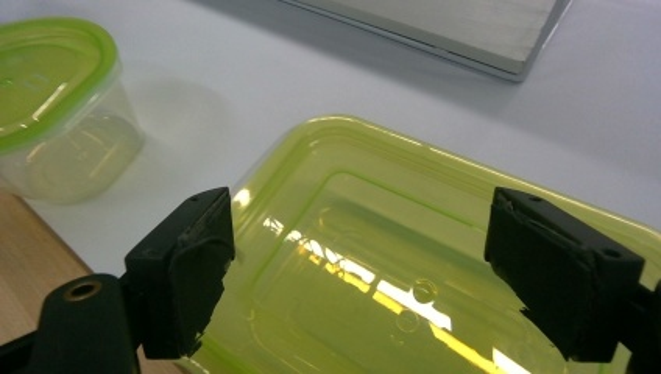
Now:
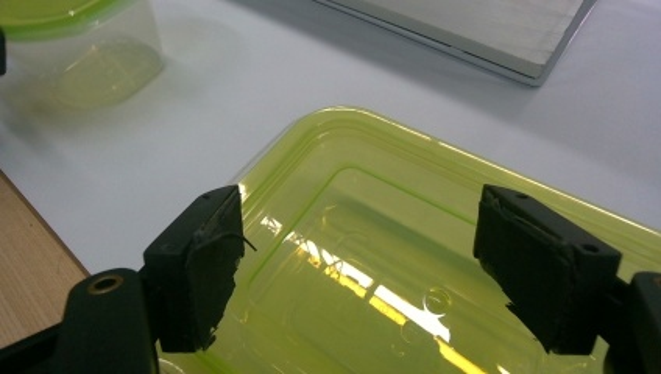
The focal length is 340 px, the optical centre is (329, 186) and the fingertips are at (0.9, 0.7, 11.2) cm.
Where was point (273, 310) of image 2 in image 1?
[277, 308]
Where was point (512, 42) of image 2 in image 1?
[493, 41]
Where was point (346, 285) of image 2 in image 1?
[350, 282]
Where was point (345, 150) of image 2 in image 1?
[336, 156]
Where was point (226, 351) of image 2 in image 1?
[236, 347]
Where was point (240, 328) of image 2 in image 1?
[247, 325]
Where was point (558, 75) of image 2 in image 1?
[539, 70]
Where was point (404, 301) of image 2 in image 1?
[402, 293]
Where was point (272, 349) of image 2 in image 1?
[278, 344]
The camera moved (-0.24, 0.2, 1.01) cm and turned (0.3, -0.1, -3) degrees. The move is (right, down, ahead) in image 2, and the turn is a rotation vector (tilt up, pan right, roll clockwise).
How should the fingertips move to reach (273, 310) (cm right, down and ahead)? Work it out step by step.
In image 1: (277, 308)
Lens distortion: small
Without the rotation = (277, 308) rotated by (-0.3, 0.1, 3) degrees = (271, 307)
Disparity in y = 307 - 310 = -3 px, too small to triangulate
Depth ≈ 14.9 cm
Right of the camera = (x - centre x) × depth / focal length = (273 - 329) × 14.9 / 340 = -2.5 cm
Down from the camera = (y - centre y) × depth / focal length = (310 - 186) × 14.9 / 340 = 5.4 cm
From the fingertips = (right, down, depth) - fingertips = (-2.5, 5.4, 14.9) - (0.9, 0.7, 11.2) = (-3.4, 4.7, 3.7) cm
Would the fingertips close on that exact spot? no
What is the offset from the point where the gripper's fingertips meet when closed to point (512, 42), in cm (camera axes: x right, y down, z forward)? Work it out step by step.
In image 1: (493, 41)
Lens distortion: small
Without the rotation = (493, 41) rotated by (-0.3, 0.1, 3) degrees = (501, 52)
Disparity in x = 501 - 512 = -11 px
Pixels from centre = 501 - 329 = 172 px
Depth = (focal length × move right - pixels from centre × move ahead) / disparity = (340 × (-0.24) - 172 × 1.01) / (-11) = (-81.6 - 173.72) / (-11) = -255.32 / (-11) = 23.2 cm
Right of the camera = (x - centre x) × depth / focal length = (512 - 329) × 23.2 / 340 = 12.5 cm
Down from the camera = (y - centre y) × depth / focal length = (42 - 186) × 23.2 / 340 = -9.8 cm
From the fingertips = (right, down, depth) - fingertips = (12.5, -9.8, 23.2) - (0.9, 0.7, 11.2) = (11.6, -10.5, 12.0) cm
Would the fingertips close on that exact spot? no
